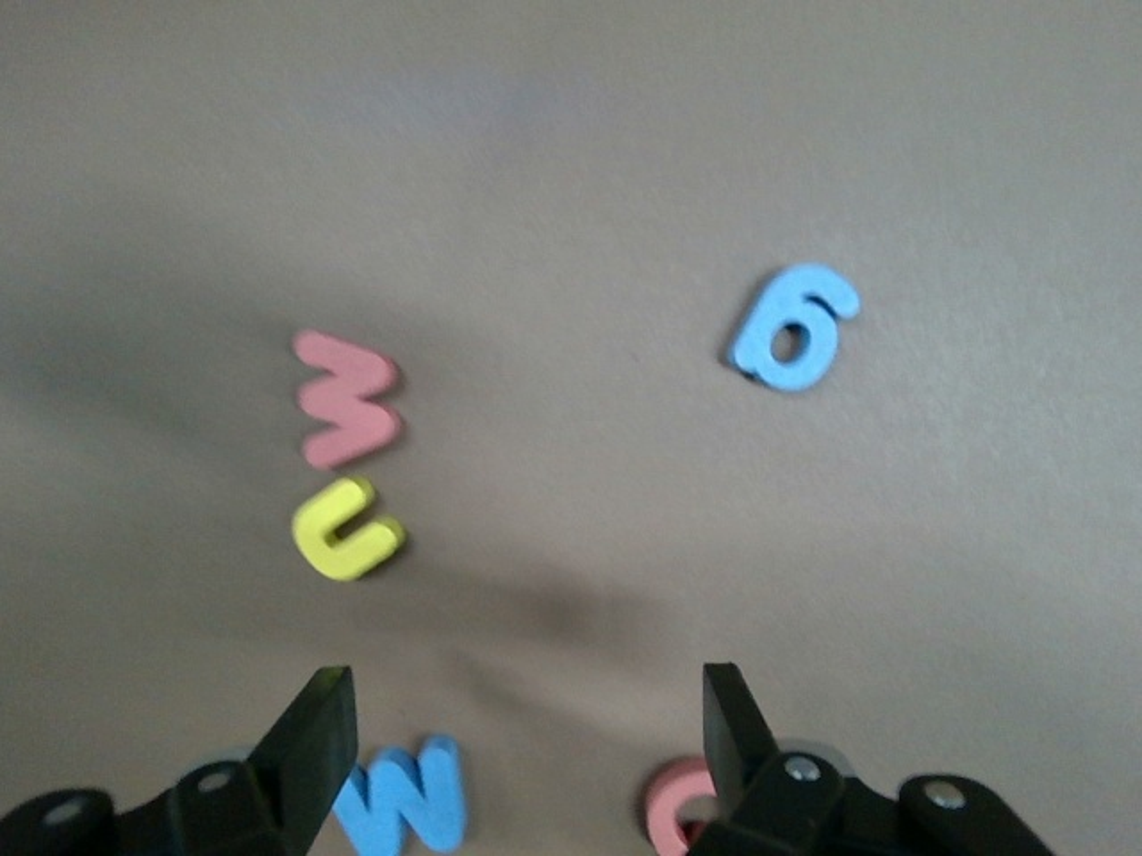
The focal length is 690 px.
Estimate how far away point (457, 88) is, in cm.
18.1
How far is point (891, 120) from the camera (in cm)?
17.9
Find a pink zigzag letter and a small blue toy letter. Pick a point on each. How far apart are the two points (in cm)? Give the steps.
Pink zigzag letter: pixel (359, 370), depth ≈ 18.2 cm
Small blue toy letter: pixel (402, 794), depth ≈ 19.5 cm
Offset in the image plane ≈ 12.0 cm
Depth offset = 19.5 − 18.2 = 1.3 cm
Straight-line distance = √(offset in the image plane² + depth offset²) = √(12.0² + 1.3²) = 12.1 cm
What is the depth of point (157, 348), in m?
0.19
